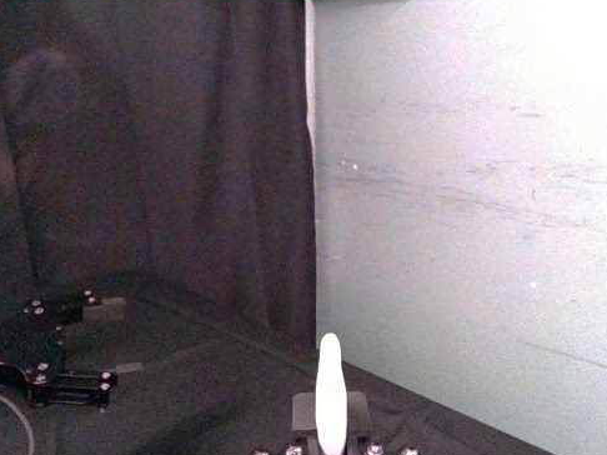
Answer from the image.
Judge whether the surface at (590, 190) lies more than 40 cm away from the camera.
Yes
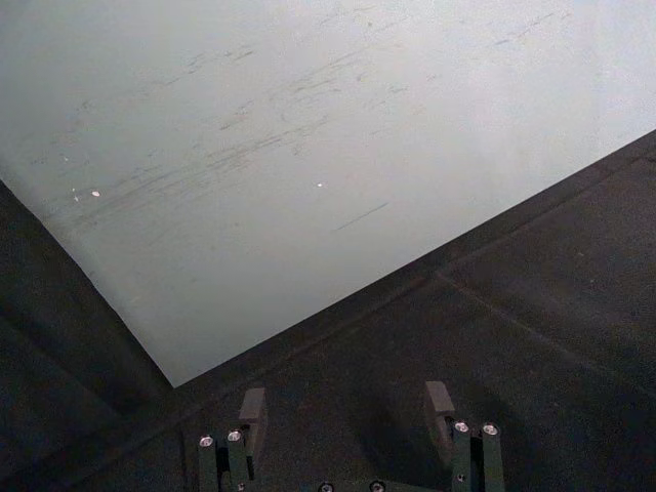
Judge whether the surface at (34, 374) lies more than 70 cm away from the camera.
No
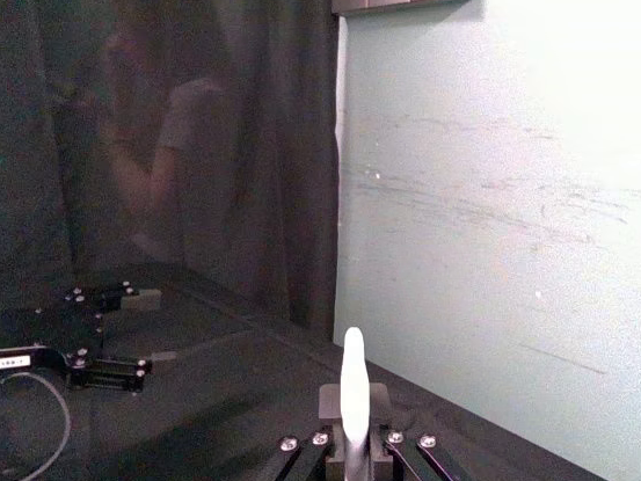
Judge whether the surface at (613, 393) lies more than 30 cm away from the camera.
Yes
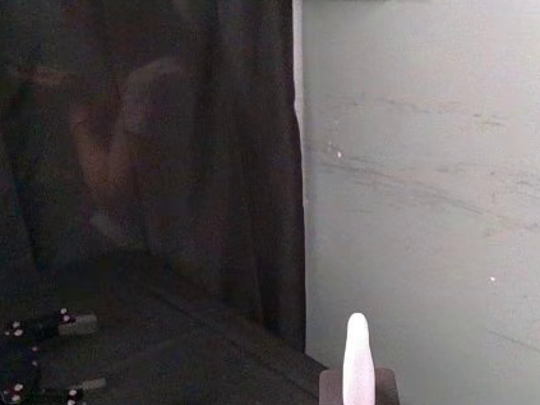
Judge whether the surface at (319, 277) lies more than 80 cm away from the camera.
Yes
